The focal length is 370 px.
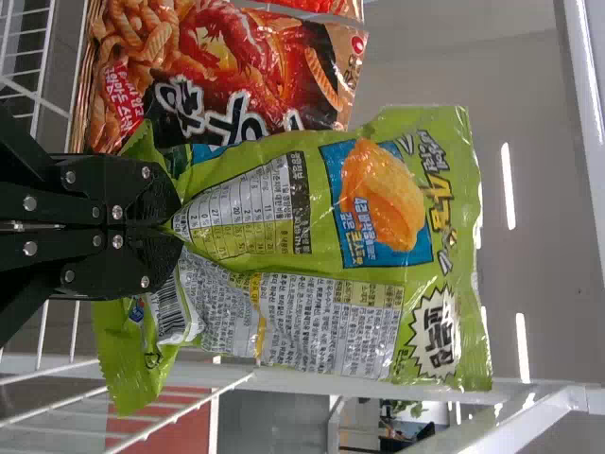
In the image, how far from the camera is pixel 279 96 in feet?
0.876

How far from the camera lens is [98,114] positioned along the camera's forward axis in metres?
0.245

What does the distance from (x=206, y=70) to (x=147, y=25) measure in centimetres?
5.5

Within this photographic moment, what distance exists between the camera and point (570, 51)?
0.279 metres

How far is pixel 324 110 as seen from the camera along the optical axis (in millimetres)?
281

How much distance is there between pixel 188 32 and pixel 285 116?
0.300ft

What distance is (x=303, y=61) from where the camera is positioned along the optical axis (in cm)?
27.3

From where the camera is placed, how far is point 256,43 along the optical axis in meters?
0.263

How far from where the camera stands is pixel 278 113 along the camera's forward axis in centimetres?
26.8

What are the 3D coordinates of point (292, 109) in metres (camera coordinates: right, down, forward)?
(-0.010, -0.084, 0.271)

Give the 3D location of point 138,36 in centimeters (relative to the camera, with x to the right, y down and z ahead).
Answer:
(-11.9, -13.4, 26.2)

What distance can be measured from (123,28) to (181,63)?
0.162 feet

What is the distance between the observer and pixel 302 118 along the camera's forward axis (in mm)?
274

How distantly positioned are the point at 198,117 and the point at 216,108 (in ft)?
0.046

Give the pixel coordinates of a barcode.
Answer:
[171, 307]
